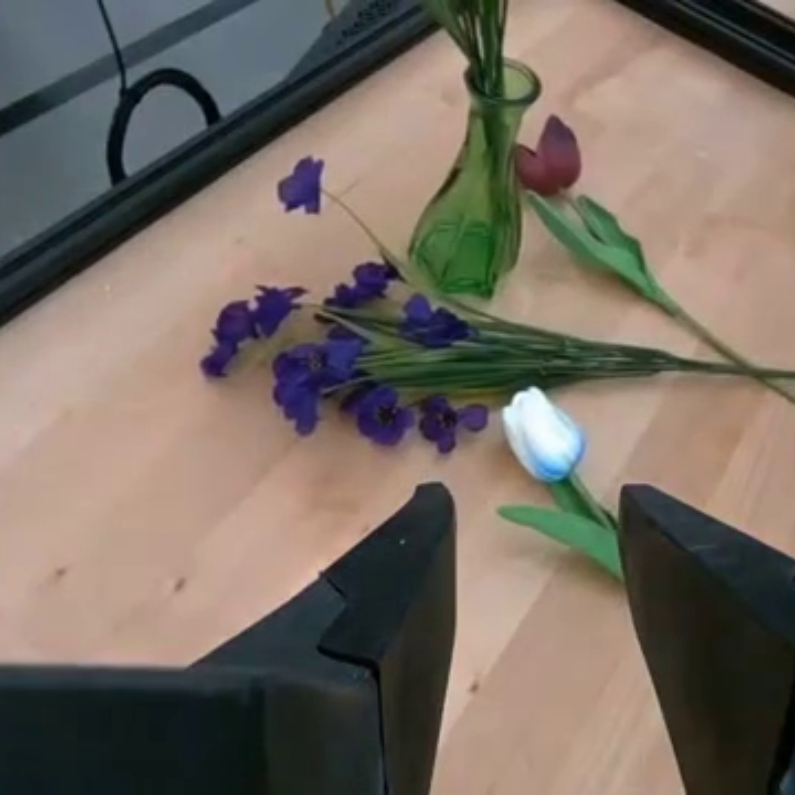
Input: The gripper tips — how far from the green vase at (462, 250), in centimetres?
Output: 32.4 centimeters
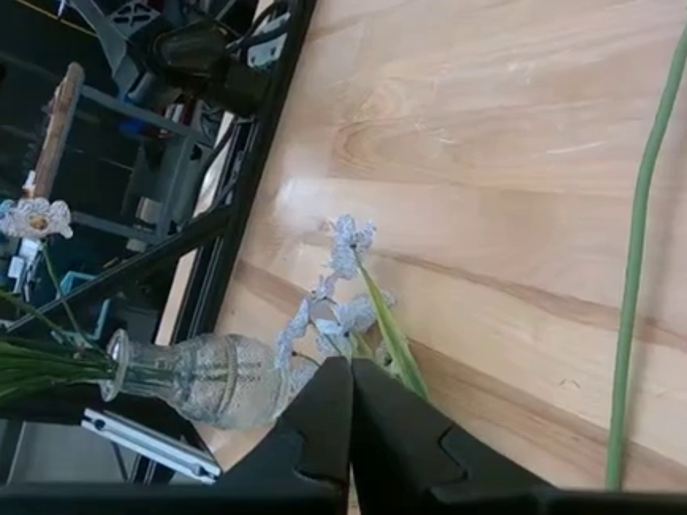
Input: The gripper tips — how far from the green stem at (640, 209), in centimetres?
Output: 16.9 centimeters
